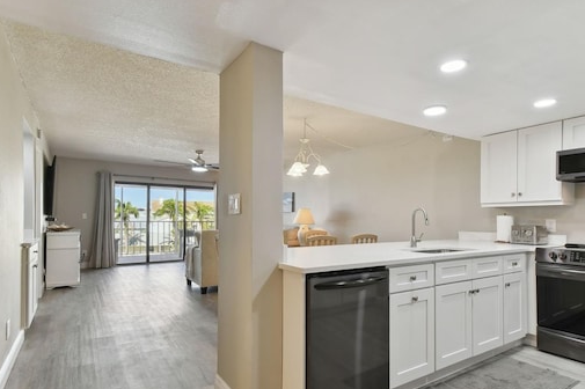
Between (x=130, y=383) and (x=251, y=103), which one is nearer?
(x=251, y=103)

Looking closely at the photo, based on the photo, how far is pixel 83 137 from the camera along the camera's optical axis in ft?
18.9

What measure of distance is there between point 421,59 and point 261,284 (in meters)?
1.71

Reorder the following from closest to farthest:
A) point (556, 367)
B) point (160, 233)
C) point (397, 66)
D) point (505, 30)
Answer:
1. point (505, 30)
2. point (397, 66)
3. point (556, 367)
4. point (160, 233)

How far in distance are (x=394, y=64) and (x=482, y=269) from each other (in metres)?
1.78

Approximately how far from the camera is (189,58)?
2.16 meters

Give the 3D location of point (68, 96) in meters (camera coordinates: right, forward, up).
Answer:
(-2.43, 3.81, 1.07)

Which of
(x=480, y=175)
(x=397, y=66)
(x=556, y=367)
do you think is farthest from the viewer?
(x=480, y=175)

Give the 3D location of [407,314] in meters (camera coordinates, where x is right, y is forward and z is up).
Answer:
(0.76, 2.18, -0.79)

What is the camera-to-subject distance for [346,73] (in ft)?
7.77

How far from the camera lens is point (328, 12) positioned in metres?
1.66

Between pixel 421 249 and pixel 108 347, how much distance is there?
2959 mm

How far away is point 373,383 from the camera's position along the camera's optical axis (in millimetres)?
2009

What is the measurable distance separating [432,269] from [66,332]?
3.61 m

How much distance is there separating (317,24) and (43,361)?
3309mm

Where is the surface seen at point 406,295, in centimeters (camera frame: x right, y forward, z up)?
(75, 218, -66)

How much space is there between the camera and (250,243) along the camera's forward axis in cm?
194

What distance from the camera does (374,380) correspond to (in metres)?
2.01

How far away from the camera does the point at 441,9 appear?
1609 mm

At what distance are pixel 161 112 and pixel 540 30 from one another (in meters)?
3.89

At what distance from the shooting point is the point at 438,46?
1.97 metres

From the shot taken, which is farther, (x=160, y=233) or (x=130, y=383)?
(x=160, y=233)
